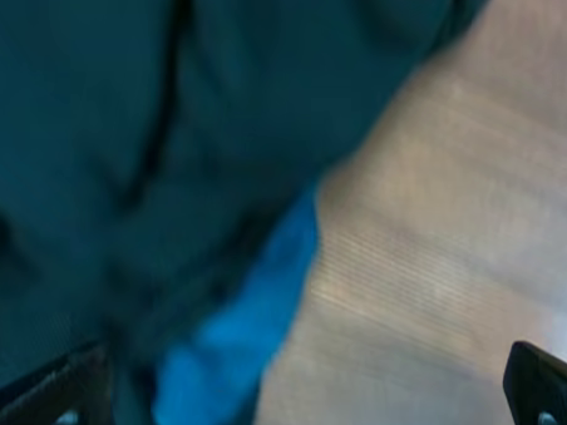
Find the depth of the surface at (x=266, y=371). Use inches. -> It's about 7.8 inches away.
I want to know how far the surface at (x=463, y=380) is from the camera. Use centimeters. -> 21.3 centimeters, roughly.
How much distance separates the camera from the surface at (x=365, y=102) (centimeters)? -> Approximately 14.9 centimeters.
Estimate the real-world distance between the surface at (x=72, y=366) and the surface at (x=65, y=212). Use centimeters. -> It's about 5.5 centimeters.
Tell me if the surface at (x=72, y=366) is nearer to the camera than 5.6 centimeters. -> no
